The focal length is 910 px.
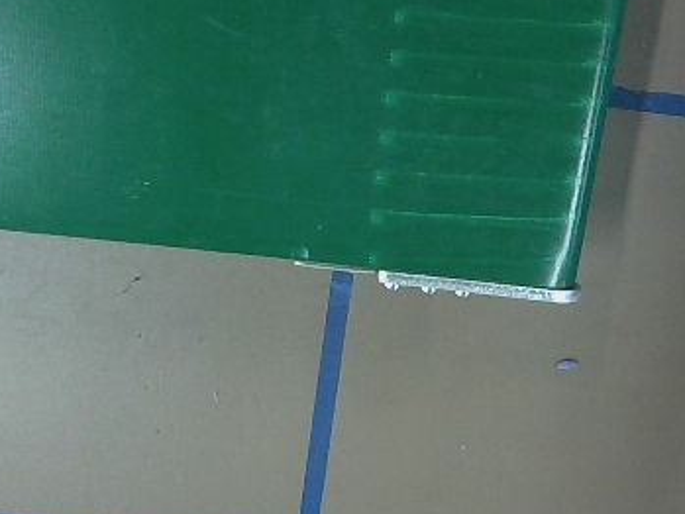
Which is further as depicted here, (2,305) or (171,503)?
(171,503)

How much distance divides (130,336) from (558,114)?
221 millimetres

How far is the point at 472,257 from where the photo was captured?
1.146 ft

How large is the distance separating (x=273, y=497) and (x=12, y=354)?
0.460 feet

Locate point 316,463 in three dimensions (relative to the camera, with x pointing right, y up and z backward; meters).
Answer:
(-0.012, -0.101, -0.450)

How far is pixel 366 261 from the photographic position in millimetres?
348

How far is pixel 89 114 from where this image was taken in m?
0.335

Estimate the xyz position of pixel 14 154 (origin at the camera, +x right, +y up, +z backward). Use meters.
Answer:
(-0.118, 0.038, -0.338)

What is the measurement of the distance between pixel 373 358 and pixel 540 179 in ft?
0.443

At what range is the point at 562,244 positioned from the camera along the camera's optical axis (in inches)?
13.80

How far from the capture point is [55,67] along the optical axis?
0.332 metres

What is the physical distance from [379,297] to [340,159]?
4.14 inches

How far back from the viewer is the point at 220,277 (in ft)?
1.391

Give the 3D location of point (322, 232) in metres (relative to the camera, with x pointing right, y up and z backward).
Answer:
(-0.007, 0.009, -0.345)

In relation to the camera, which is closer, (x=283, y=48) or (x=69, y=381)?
(x=283, y=48)

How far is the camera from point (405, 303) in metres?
0.429

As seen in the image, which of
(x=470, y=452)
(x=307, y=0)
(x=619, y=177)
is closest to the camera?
(x=307, y=0)

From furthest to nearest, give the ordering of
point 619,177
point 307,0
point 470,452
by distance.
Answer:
point 470,452 > point 619,177 > point 307,0

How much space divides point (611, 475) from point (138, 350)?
0.790 ft

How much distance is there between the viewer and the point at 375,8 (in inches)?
12.91

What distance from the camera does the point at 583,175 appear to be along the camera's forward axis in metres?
0.345

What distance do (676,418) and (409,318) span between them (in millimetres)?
146

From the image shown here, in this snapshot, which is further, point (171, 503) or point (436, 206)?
point (171, 503)
